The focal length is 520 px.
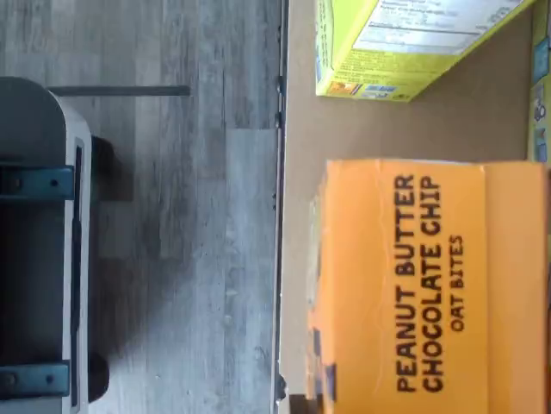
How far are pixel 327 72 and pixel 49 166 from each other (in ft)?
1.65

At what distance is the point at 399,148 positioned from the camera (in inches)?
10.63

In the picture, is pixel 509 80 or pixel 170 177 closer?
pixel 509 80

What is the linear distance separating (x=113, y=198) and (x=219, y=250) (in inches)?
8.85

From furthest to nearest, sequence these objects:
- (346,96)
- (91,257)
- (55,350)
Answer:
(91,257)
(55,350)
(346,96)

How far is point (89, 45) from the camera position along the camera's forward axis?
1005mm

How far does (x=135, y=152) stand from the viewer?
0.99 m

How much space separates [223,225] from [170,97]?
10.44 inches

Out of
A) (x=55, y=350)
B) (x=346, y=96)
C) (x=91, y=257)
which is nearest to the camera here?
(x=346, y=96)

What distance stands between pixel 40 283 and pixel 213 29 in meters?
0.59

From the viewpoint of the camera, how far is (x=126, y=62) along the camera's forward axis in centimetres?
100.3

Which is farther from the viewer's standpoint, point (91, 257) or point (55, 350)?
point (91, 257)

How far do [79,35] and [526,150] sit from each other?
0.95 metres

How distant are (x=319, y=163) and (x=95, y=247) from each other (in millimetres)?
807

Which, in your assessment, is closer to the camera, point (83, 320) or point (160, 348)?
point (83, 320)

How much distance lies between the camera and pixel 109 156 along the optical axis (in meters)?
0.91

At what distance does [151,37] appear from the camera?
1.01m

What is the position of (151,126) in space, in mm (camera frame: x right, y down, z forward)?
(-251, -172, 997)

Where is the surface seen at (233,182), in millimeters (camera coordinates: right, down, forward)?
(-94, -65, 994)

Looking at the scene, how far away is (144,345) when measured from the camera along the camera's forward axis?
3.188 ft

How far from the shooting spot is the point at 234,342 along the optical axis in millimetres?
974

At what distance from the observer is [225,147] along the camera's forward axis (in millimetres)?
997

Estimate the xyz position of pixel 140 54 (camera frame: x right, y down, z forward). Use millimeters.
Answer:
(-273, -310, 1004)
